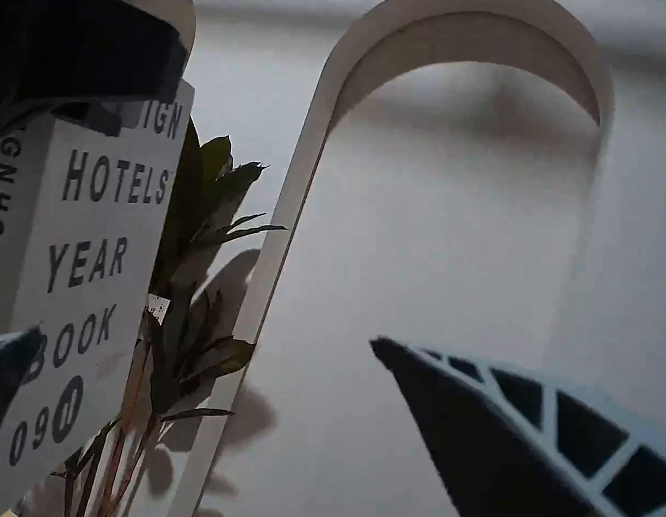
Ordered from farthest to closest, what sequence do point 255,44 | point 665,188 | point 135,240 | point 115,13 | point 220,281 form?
1. point 255,44
2. point 220,281
3. point 665,188
4. point 135,240
5. point 115,13

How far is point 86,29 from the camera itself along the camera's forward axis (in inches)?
5.05

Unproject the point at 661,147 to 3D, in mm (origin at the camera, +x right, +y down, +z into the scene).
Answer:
(816, -257, 1331)

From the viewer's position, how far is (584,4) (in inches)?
56.20

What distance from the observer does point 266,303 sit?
1696 mm

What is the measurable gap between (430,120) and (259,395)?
1.002 metres

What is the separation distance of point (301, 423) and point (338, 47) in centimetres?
114.1

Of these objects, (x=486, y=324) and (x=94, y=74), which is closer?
(x=94, y=74)

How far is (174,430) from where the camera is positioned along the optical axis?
150.7cm

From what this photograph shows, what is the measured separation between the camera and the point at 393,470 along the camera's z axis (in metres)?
1.535

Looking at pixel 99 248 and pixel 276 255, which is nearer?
pixel 99 248

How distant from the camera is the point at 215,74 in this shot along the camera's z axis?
5.493 ft

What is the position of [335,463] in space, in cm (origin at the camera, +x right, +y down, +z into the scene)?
(1.9, 59.1, 157.8)

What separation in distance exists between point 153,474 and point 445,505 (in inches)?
31.93

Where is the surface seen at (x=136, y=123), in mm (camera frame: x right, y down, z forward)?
(-93, -64, 241)

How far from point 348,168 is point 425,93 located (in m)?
0.339

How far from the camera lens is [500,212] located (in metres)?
1.580

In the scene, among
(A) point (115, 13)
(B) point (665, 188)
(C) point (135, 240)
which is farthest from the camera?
(B) point (665, 188)

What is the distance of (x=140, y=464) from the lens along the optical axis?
1508 mm

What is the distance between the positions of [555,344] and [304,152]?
2.831 ft

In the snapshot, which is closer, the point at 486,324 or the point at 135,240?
the point at 135,240

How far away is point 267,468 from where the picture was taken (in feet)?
5.326

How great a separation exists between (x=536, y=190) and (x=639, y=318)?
1.474 feet
